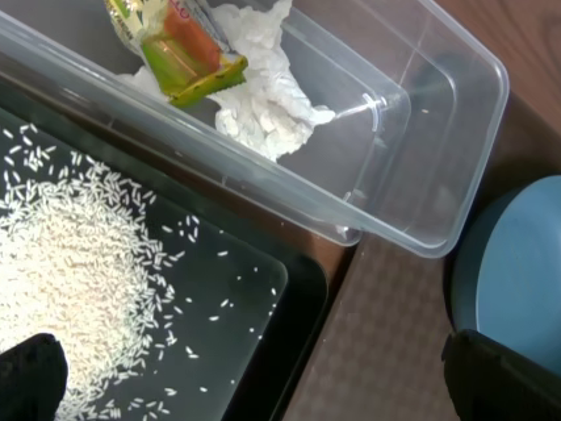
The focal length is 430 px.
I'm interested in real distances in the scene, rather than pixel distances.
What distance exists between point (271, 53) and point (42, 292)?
0.672ft

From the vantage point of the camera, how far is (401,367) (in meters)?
0.379

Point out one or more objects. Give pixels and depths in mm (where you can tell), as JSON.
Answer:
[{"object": "wrapper", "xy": [172, 38], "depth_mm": 219}, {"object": "clear tub", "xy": [459, 137]}, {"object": "black tray", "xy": [304, 311], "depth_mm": 330}]

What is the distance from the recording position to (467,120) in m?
0.283

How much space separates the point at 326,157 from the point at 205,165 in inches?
3.95

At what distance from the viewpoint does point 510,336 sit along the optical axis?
0.424m

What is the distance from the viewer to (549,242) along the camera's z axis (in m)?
0.440

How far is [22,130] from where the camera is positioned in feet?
0.790

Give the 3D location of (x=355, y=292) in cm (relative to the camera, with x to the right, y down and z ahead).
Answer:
(6.0, 6.7, 35.4)

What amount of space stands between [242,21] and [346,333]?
24.7cm

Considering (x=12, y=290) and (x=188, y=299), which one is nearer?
(x=12, y=290)

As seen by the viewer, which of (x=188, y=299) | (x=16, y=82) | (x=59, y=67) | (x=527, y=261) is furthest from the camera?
(x=527, y=261)

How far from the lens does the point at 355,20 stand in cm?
30.2

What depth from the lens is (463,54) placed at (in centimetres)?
26.7

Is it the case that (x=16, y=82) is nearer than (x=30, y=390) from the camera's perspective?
No

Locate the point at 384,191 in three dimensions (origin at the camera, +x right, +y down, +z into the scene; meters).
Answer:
(0.079, -0.015, 0.334)

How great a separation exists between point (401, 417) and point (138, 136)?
0.322 meters

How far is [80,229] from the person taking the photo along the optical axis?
257 mm
